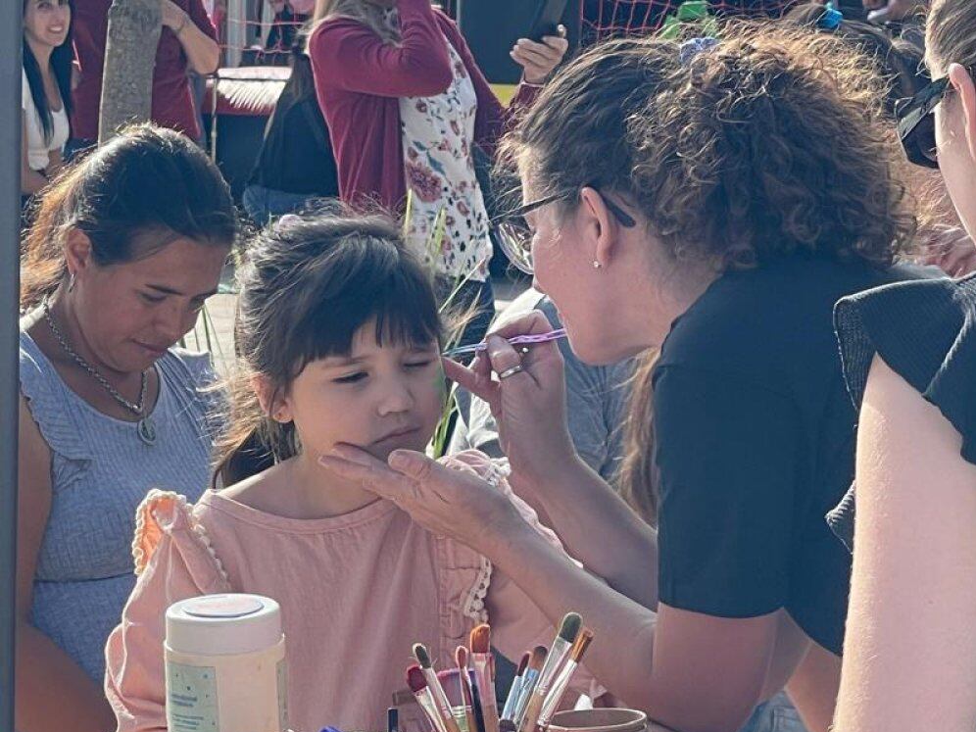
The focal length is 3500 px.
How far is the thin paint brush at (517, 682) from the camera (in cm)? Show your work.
Edges: (528, 652), (506, 719)
True span across the line of sight ~ 5.7 cm
Apparent span = sqrt((528 - 506)**2 + (719 - 652)**2) = 71 px
Distance from the camera = focal length * true span / apparent span = 3500 * 5.7 / 71 = 281.0 cm
